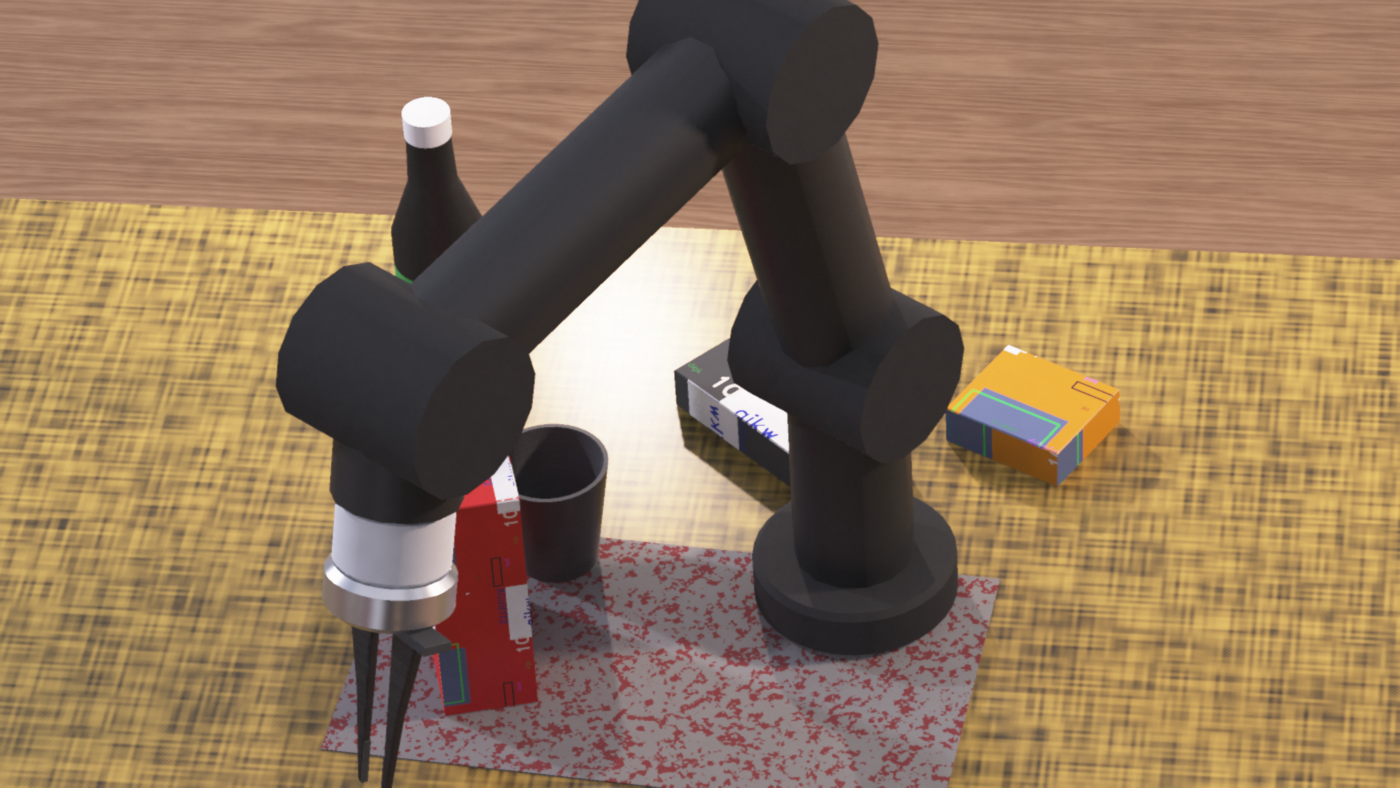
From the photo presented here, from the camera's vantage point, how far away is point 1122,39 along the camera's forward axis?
5.106m

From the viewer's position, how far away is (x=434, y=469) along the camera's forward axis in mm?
3124

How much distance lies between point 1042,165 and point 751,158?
1.720 meters

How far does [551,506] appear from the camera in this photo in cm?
355.6

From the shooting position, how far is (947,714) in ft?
11.494

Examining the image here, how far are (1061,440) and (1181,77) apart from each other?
4.777 ft

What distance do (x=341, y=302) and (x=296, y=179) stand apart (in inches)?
74.08

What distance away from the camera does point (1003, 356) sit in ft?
12.188

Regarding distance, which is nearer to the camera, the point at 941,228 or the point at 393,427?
the point at 393,427

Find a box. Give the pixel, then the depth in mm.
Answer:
(1032,415), 3669 mm

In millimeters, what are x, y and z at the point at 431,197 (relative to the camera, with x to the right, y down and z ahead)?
(-169, -124, 3633)

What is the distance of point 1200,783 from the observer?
344.9cm

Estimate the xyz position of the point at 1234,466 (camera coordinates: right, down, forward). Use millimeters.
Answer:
(340, 46, 3665)

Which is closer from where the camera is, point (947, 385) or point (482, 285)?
point (482, 285)

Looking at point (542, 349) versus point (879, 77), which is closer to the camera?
point (542, 349)

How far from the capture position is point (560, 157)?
125.58 inches

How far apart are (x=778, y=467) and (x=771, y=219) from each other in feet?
1.254

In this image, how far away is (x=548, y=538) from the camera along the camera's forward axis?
3580mm
